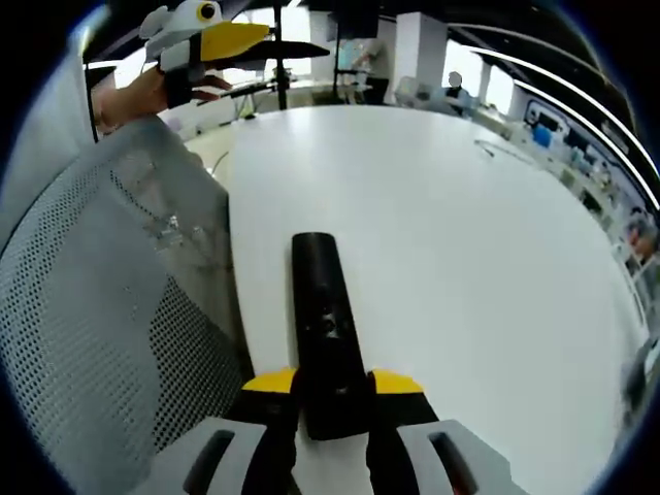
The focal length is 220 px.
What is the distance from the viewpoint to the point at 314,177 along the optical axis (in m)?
0.265

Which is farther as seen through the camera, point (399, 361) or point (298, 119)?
point (298, 119)

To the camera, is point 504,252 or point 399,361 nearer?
point 399,361

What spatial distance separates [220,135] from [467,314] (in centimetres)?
340.9

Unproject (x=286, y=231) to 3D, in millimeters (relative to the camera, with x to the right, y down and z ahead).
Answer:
(-42, -31, 201)

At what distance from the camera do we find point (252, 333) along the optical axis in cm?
13.6

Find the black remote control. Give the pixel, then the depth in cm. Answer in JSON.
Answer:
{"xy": [325, 329], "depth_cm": 11.4}

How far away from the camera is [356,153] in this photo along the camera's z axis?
1.056 feet

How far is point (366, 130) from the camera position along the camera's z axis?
41.3 cm

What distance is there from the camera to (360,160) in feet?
0.996

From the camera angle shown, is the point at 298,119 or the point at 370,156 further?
the point at 298,119

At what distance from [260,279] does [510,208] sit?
366 millimetres

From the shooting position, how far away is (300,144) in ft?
1.140

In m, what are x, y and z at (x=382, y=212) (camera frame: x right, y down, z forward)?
(0.054, -0.055, 0.221)

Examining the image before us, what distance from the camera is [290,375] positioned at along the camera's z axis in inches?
3.73

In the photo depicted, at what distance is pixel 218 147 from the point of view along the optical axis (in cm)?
204.5

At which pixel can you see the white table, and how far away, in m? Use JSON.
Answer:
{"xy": [455, 248], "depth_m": 0.192}

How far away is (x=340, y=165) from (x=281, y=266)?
0.192 metres

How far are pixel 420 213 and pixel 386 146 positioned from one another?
0.667 feet
